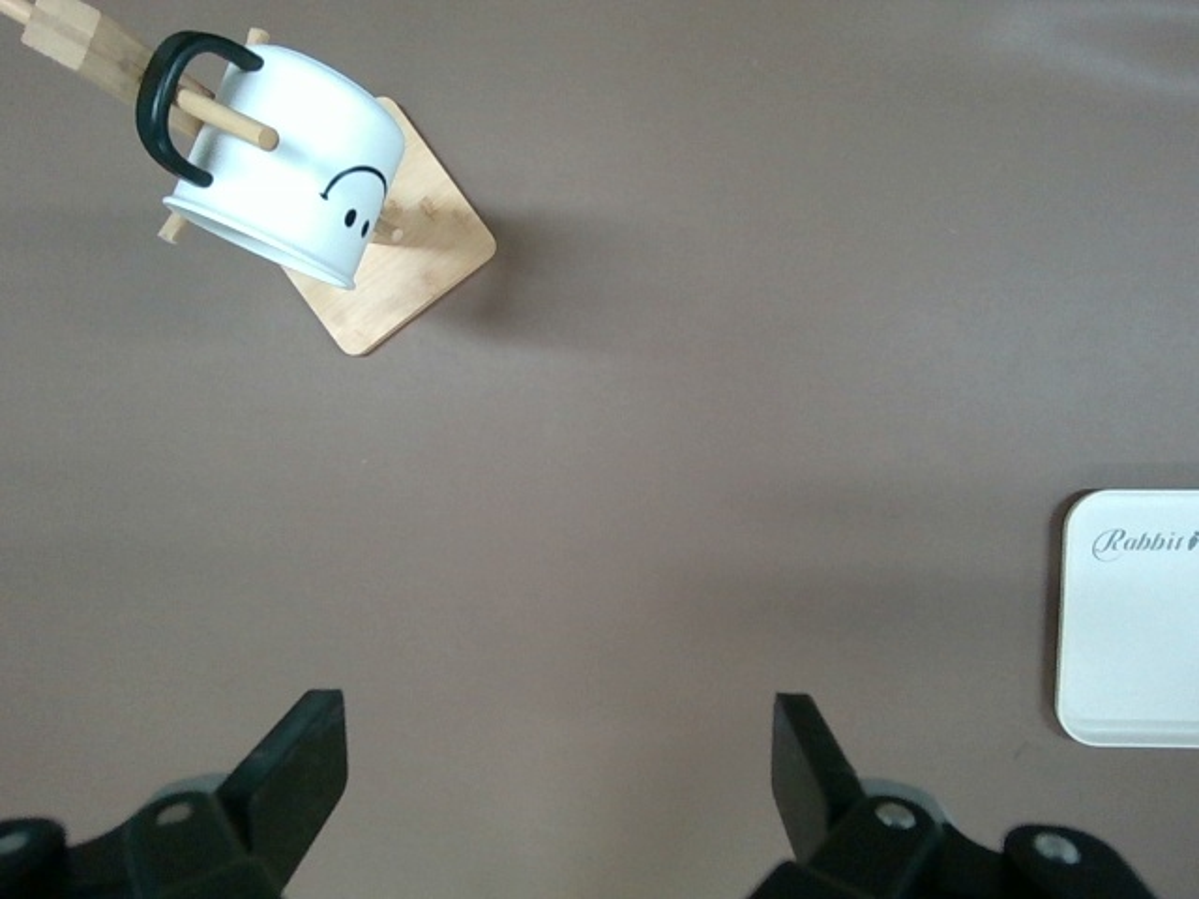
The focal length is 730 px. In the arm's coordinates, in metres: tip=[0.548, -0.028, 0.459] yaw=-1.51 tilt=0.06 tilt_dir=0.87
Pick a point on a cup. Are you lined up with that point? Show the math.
Cup: pixel (302, 205)
Going straight down, the gripper lands at: (619, 505)
Error right in the picture ≈ -0.136 m
Error up in the picture ≈ 0.175 m
Picture right, in the arm's axes = (cos(yaw), sin(yaw)) = (cos(-1.51), sin(-1.51)) = (0.061, -0.998)
Picture up, in the arm's axes = (-sin(yaw), cos(yaw)) = (0.998, 0.061)
Move = error right × picture right + error up × picture up = -0.136 × (0.061, -0.998) + 0.175 × (0.998, 0.061) = (0.166, 0.146) m
Target = tip + move = (0.548, -0.028) + (0.166, 0.146) = (0.714, 0.118) m
Distance to move = √(0.166² + 0.146²) = 0.221 m
Lined up (within 0.02 m)? 0.221 ≥ 0.02, so no
